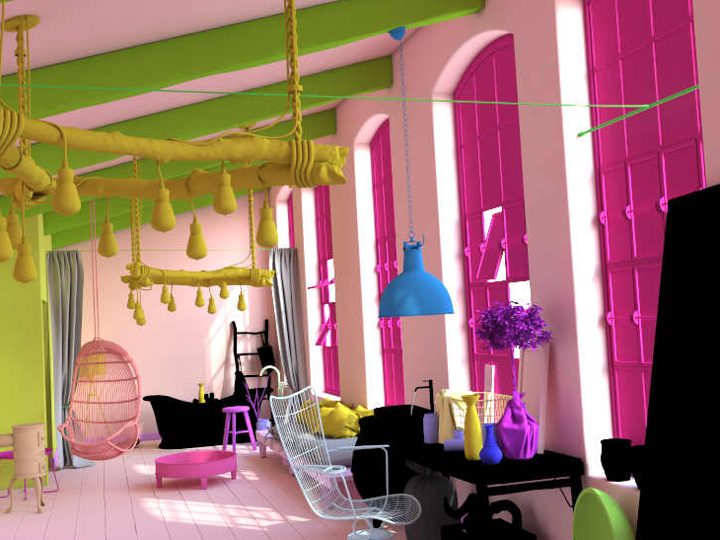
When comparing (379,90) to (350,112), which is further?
(350,112)

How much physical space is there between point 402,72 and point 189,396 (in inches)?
292

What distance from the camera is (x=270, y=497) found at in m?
8.53

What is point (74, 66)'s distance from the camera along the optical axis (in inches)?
211

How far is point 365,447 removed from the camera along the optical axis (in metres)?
6.15

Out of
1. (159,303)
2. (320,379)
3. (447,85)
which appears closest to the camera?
(447,85)

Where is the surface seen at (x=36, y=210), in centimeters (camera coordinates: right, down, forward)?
(-337, -62, 909)

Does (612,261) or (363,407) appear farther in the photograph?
(363,407)

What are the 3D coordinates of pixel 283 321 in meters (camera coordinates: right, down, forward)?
(-1.06, 0.71, 12.06)

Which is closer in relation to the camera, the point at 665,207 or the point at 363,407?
the point at 665,207

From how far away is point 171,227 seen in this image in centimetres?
353

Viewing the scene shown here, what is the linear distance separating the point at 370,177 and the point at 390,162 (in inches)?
22.2

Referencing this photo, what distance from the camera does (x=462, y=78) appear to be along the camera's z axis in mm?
7129

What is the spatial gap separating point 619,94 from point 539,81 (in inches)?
24.1

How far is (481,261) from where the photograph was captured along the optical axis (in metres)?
6.84

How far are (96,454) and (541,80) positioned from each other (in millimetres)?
6326

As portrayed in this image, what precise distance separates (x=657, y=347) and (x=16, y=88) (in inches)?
155

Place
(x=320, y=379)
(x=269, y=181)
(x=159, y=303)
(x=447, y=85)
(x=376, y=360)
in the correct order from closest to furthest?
(x=269, y=181) < (x=447, y=85) < (x=376, y=360) < (x=320, y=379) < (x=159, y=303)

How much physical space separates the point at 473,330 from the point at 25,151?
13.0 ft

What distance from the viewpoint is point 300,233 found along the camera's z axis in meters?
12.1

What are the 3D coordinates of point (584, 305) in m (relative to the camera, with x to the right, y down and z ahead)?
(1.33, 0.21, 5.22)

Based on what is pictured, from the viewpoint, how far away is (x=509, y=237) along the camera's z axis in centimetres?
646

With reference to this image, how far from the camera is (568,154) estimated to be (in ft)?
17.2
